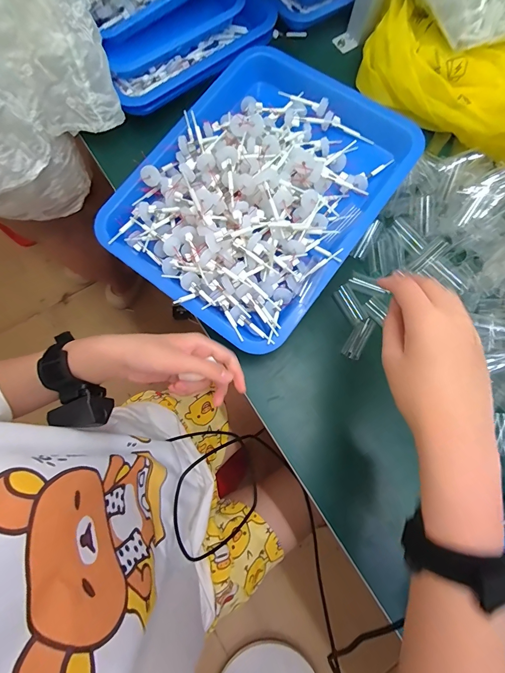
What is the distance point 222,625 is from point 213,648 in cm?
5.6

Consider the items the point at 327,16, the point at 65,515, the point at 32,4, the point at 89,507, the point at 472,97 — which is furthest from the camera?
the point at 327,16

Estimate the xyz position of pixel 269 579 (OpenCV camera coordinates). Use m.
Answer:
(0.053, 0.764, 1.033)

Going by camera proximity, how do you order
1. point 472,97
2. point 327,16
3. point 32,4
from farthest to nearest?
point 327,16
point 472,97
point 32,4

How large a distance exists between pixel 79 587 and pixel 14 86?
47.8cm

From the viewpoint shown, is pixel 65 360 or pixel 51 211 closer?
pixel 65 360

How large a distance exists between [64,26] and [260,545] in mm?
724

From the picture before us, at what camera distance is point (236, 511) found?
566 mm

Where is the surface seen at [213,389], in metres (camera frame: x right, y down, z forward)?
(-0.070, 0.093, 0.582)

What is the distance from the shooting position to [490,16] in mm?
384

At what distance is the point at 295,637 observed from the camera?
937 mm

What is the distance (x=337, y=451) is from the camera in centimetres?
41.7

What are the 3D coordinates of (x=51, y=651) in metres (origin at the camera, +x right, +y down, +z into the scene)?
(-0.126, 0.197, 0.206)

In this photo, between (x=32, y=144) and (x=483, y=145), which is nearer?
(x=32, y=144)

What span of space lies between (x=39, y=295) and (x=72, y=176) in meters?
0.856

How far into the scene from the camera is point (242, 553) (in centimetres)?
52.0

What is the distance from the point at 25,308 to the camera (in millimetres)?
1178

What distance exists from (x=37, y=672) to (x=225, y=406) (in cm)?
38.9

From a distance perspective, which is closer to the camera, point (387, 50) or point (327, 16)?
point (387, 50)

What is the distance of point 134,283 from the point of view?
111.1cm

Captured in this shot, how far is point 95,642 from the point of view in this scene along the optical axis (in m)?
0.230

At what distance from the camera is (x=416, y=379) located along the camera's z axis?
0.226 meters

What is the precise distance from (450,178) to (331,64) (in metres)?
0.324
